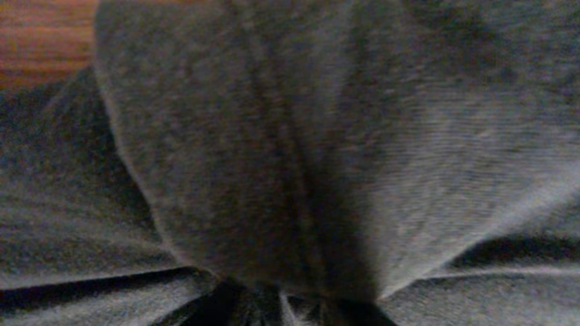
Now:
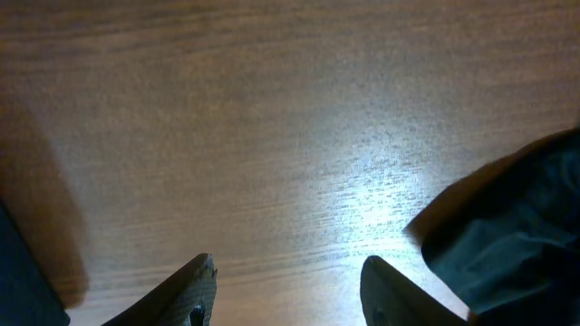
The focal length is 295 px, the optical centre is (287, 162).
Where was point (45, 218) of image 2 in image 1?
out of view
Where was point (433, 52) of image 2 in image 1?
out of view
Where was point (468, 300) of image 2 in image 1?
out of view
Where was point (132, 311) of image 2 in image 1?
on the gripper
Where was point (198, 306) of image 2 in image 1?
on the gripper
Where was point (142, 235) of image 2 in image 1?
out of view
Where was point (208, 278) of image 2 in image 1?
on the gripper
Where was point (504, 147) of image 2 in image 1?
out of view
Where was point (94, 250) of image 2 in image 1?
out of view
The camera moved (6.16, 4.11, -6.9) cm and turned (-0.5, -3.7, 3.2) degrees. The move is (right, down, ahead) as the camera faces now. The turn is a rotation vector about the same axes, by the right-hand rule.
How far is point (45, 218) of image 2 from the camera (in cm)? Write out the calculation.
In image 1: out of view, so can't triangulate
Depth: about 18.2 cm
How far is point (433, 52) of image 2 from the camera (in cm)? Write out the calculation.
In image 1: out of view, so can't triangulate
Depth: about 16.0 cm
